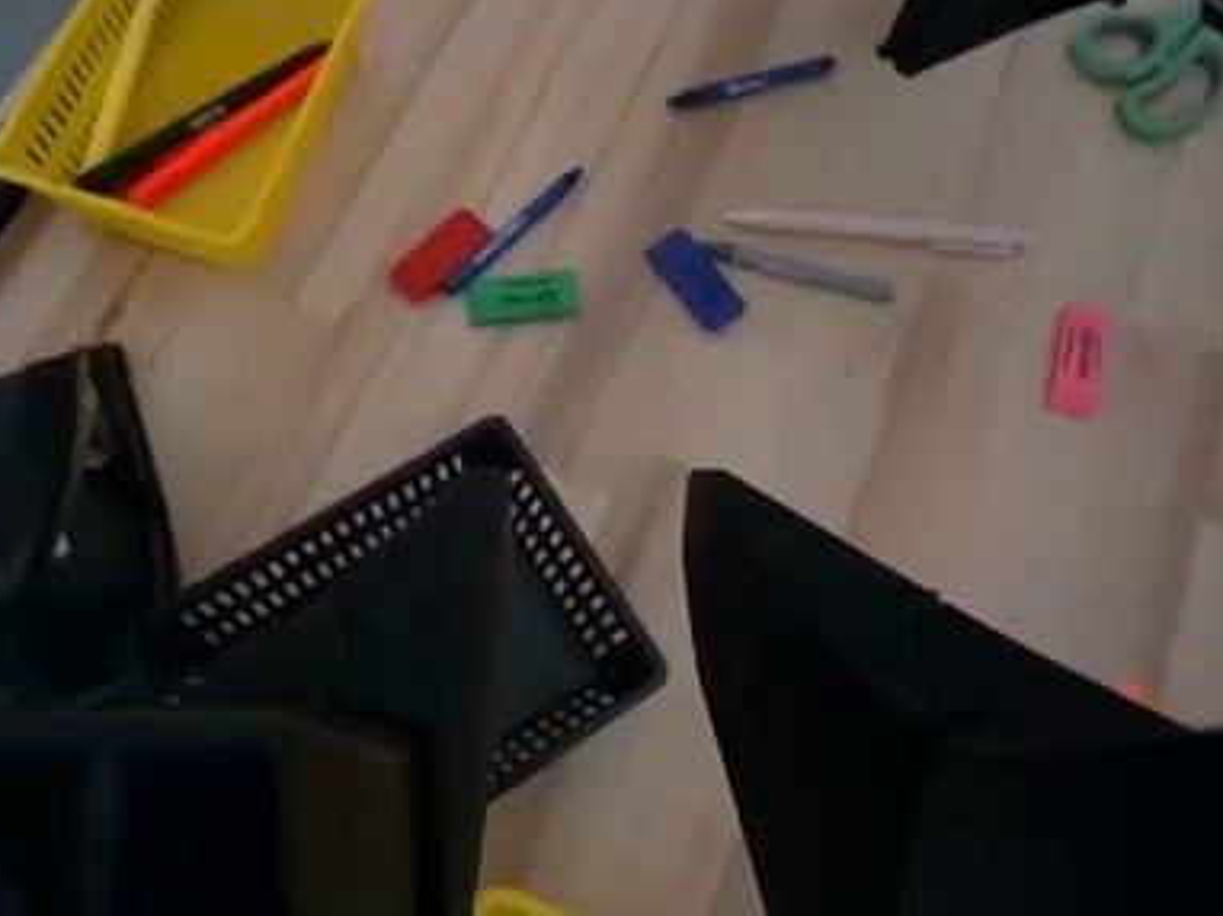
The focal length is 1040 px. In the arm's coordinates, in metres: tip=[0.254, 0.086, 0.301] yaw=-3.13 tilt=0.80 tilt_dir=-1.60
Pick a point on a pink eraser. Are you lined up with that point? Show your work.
Pink eraser: pixel (1083, 325)
Going straight down, the gripper lands at: (523, 749)
Gap right in the image ≈ 0.254 m
Gap up in the image ≈ 0.180 m
Image right, in the arm's axes = (cos(yaw), sin(yaw)) = (cos(-3.13), sin(-3.13)) = (-1.000, -0.012)
Image up, in the arm's axes = (-sin(yaw), cos(yaw)) = (0.012, -1.000)
Move = gap right · image right + gap up · image up = 0.254 · (-1.000, -0.012) + 0.180 · (0.012, -1.000) = (-0.252, -0.183) m
Target = tip + move = (0.254, 0.086) + (-0.252, -0.183) = (0.002, -0.097) m
Distance to move = √((-0.252)² + (-0.183)²) = 0.311 m
Lined up (within 0.02 m)? 0.311 ≥ 0.02, so no
